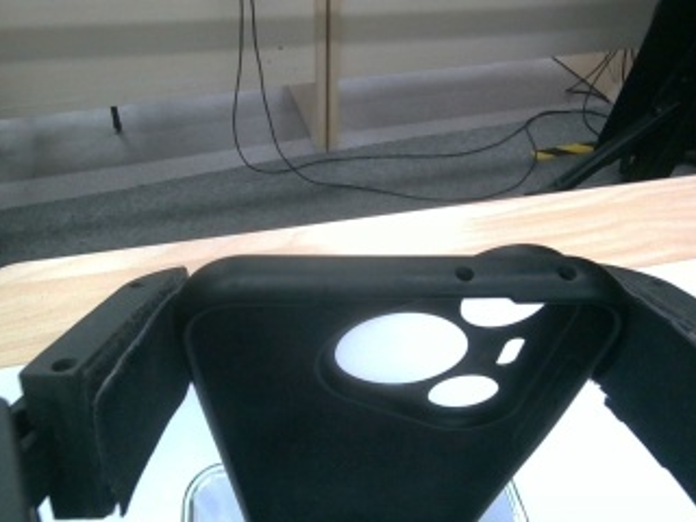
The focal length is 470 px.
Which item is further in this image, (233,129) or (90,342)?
(233,129)

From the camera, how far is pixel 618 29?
152.2 cm

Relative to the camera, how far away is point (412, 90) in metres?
1.880

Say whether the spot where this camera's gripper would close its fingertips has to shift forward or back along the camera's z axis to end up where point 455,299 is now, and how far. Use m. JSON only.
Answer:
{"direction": "back", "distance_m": 0.042}

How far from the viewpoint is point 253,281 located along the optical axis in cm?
7.1

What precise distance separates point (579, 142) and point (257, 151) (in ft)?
3.749

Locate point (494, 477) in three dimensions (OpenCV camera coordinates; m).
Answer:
(0.032, 0.048, 0.104)

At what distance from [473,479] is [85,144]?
178.5cm

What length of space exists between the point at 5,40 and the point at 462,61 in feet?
3.965

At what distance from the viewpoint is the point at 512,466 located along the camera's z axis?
0.102 m

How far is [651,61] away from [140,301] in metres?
1.455

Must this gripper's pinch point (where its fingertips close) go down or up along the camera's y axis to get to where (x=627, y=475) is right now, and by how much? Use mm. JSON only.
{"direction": "down", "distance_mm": 93}

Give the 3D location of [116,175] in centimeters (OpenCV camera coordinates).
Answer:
(-73.4, -27.2, 148.0)

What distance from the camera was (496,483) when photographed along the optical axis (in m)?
0.107

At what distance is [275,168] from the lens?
1526 millimetres

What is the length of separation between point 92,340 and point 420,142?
167.0 cm

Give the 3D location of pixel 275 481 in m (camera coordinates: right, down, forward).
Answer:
(-0.016, 0.048, 0.103)

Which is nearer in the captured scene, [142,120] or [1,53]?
[1,53]

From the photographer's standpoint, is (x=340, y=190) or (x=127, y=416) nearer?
(x=127, y=416)

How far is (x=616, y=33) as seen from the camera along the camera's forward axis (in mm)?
1534

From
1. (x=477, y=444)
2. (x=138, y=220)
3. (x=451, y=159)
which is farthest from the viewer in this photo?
(x=451, y=159)

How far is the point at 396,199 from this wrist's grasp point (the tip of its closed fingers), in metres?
1.369

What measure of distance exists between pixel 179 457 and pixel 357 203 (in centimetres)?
125.3

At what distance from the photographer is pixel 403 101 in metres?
1.822

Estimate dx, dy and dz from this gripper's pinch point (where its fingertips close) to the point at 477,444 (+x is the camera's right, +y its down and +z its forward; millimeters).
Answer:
(18, 30, -17)

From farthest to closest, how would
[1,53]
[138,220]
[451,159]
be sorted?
[451,159], [138,220], [1,53]

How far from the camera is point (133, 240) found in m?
1.301
